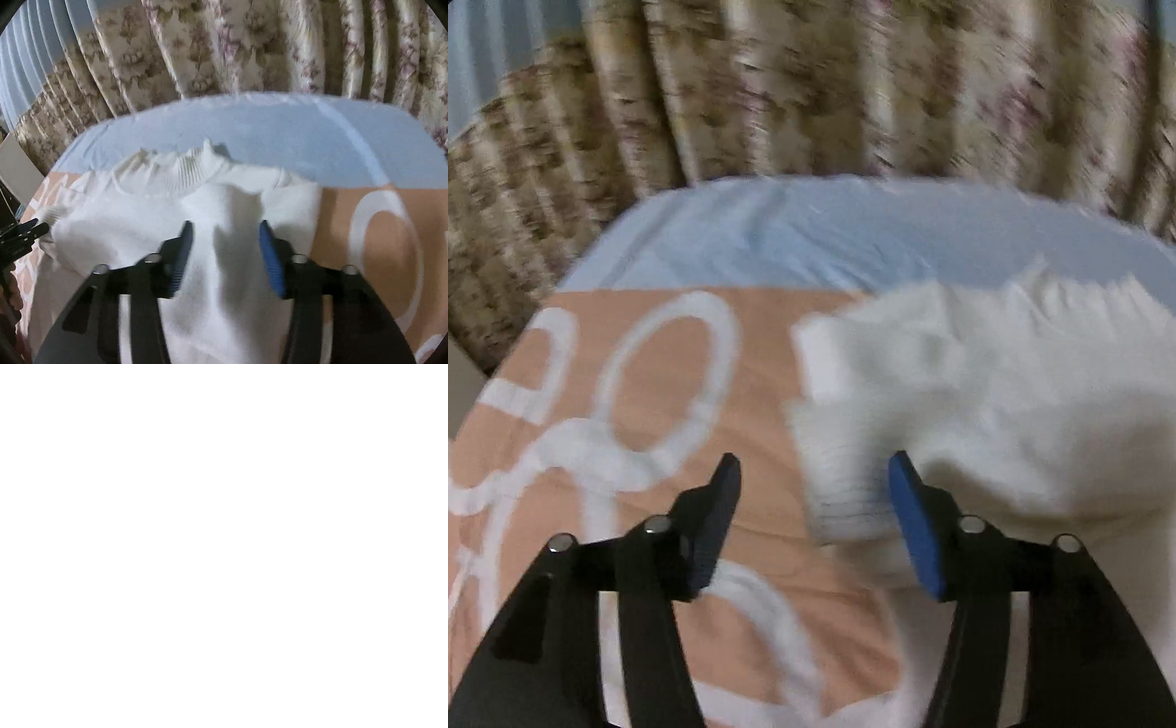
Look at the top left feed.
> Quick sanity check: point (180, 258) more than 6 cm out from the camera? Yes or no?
yes
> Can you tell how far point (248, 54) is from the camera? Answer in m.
0.39 m
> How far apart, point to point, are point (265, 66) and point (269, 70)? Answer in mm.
19 mm
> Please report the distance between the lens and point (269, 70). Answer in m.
0.48 m
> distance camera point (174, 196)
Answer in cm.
20 cm
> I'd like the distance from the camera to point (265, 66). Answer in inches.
18 in
